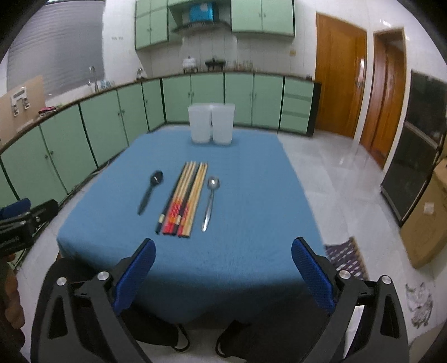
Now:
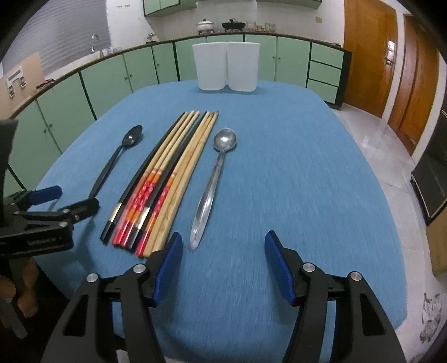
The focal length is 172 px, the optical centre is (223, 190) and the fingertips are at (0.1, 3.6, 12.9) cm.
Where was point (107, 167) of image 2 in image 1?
[145, 196]
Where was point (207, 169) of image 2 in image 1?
[206, 198]
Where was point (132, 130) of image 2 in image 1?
[155, 174]
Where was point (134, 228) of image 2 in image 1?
[175, 224]
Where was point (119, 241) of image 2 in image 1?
[167, 231]
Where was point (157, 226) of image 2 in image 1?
[186, 222]
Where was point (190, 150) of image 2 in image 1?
[195, 188]
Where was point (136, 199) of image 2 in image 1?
[172, 212]
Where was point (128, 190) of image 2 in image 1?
[165, 208]
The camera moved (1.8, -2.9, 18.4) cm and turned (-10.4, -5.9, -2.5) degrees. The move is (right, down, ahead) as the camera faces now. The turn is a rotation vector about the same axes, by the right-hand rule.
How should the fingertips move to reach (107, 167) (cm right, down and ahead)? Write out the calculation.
Match in image 1: (145, 196)
Lens distortion: too large to triangulate
Estimated depth ~ 19.0 cm
Right of the camera ~ -15.6 cm
Down from the camera ~ -3.1 cm
From the fingertips = (right, down, depth) - fingertips = (-15.6, -3.1, 19.0) - (0.1, 3.6, 12.9) = (-15.7, -6.7, 6.1) cm
Between the fingers? no
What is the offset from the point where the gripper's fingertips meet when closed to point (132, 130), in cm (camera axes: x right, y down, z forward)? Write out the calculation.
Match in image 1: (155, 174)
Lens distortion: too large to triangulate
Estimated depth ~ 22.9 cm
Right of the camera ~ -14.3 cm
Down from the camera ~ -9.3 cm
From the fingertips = (right, down, depth) - fingertips = (-14.3, -9.3, 22.9) - (0.1, 3.6, 12.9) = (-14.4, -12.9, 10.0) cm
Between the fingers? no
